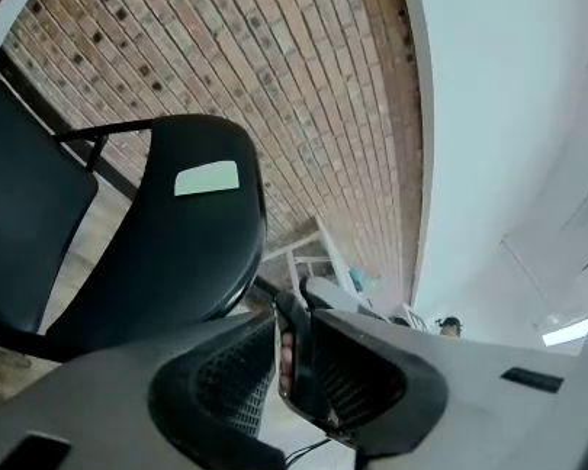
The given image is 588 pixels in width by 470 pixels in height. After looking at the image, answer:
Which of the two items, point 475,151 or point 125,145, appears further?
point 475,151

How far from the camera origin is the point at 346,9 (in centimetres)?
49.9

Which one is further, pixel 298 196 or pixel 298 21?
pixel 298 196

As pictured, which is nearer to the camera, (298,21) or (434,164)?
(298,21)

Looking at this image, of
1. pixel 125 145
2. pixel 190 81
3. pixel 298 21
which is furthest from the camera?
pixel 125 145

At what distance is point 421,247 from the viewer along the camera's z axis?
178.0 centimetres

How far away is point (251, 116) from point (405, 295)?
340.7 cm

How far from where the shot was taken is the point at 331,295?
19.3 cm

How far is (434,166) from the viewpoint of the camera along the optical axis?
0.977 metres

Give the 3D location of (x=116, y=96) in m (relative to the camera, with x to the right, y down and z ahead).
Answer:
(-0.639, -0.475, 0.556)

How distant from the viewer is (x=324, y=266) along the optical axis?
4.041 feet

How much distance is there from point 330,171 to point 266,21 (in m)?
0.713

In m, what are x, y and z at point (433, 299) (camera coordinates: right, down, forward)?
(2.469, 1.210, 3.557)

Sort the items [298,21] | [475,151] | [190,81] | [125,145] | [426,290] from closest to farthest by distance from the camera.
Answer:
[298,21] < [190,81] < [125,145] < [475,151] < [426,290]

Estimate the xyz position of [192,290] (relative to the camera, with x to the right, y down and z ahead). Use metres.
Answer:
(-0.082, 0.047, 0.169)

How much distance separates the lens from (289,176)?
1.019 meters

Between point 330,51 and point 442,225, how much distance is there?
4.691ft

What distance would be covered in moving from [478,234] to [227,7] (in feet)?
8.455

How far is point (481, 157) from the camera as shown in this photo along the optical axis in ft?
3.281

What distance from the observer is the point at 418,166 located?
45.07 inches

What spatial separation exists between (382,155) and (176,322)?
1.144m

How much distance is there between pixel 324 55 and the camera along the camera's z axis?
62.2cm

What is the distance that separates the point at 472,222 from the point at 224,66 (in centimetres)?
209.2
